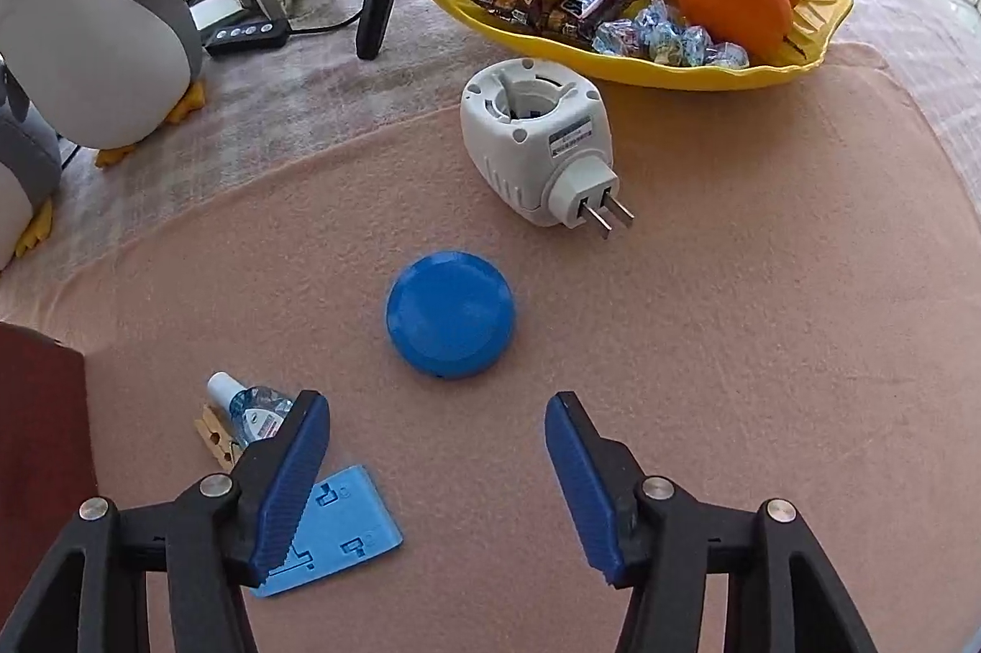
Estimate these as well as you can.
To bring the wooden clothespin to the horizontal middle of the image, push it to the right.
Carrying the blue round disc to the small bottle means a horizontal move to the left in the frame.
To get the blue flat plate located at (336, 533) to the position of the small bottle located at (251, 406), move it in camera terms 0.04 m left, 0.05 m up and 0.01 m forward.
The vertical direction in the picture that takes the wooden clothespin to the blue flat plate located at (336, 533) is down.
